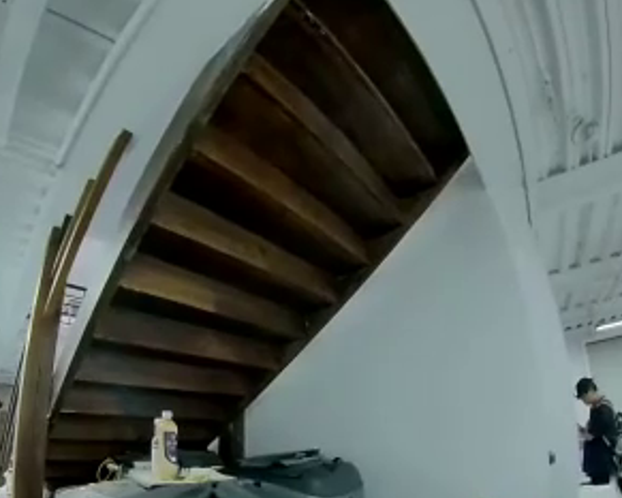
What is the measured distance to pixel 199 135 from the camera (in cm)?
96.8

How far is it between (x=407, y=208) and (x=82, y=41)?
1.74 m

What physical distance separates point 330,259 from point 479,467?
1.25 metres

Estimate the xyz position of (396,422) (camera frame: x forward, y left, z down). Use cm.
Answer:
(150.3, -47.0, 83.8)

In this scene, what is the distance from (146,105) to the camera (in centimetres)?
112.0

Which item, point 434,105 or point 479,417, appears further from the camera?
point 434,105

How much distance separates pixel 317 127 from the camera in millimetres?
1263

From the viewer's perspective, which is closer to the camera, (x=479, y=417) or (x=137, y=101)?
(x=137, y=101)

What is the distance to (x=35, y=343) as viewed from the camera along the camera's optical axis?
1.22 m

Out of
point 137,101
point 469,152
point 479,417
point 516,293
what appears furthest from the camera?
point 469,152

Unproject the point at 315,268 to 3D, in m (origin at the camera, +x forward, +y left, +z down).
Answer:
(1.793, -0.025, 0.102)

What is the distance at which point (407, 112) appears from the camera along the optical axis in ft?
5.22

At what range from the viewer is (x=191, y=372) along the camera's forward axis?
1.69 m

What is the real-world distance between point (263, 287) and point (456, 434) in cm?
117.8

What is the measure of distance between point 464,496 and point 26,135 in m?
2.77

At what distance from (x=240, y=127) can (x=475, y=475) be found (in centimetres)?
174.8

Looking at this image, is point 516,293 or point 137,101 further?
point 516,293

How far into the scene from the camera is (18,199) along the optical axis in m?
1.56

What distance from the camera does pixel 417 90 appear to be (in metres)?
1.49

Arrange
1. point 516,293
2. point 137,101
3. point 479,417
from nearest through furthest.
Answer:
point 137,101
point 479,417
point 516,293

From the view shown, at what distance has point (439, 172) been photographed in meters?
1.84

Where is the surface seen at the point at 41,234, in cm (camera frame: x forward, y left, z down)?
(177.1, 182.0, -20.3)

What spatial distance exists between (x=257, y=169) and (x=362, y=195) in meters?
0.57
